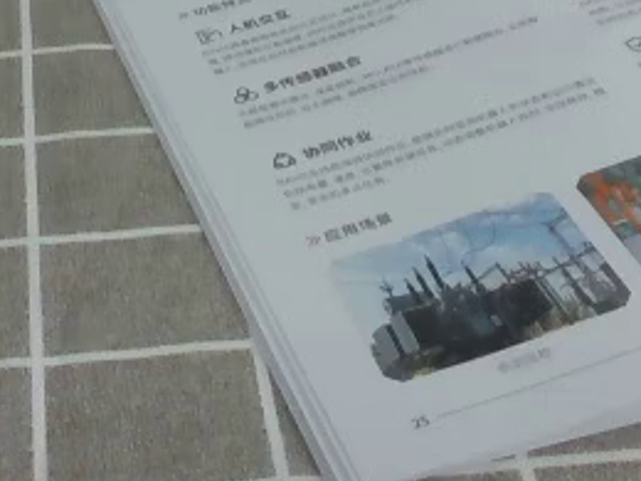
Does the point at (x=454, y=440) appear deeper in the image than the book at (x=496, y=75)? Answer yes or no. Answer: no
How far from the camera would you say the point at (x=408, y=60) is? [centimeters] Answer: 39.9 centimeters
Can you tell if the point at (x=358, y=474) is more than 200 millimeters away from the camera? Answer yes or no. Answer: yes
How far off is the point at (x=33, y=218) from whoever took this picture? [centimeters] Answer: 36.0 centimeters
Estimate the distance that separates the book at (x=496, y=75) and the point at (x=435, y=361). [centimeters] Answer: 10.0 centimeters
